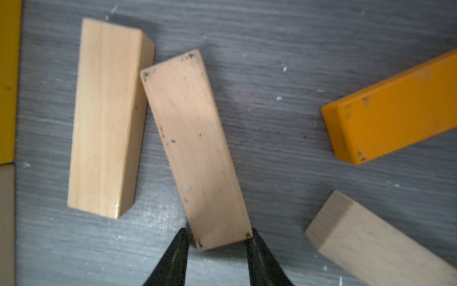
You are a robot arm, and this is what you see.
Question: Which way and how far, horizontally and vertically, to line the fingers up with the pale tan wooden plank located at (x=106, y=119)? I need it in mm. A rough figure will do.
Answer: Left: 57 millimeters, up: 64 millimeters.

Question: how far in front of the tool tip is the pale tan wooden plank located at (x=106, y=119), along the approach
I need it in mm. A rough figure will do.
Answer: About 11 millimeters.

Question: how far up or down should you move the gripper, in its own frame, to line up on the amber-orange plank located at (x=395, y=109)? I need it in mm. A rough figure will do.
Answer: Up: 70 millimeters.

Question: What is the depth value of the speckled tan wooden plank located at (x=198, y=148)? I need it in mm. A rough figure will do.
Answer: About 77 millimeters.

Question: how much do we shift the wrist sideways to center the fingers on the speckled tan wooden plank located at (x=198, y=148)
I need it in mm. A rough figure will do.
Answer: Left: 12 millimeters.

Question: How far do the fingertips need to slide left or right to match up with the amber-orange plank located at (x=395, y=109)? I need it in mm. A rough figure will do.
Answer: Right: 74 millimeters.

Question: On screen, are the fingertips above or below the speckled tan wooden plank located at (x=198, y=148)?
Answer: Below.

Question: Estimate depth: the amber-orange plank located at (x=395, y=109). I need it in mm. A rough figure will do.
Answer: About 68 millimeters.

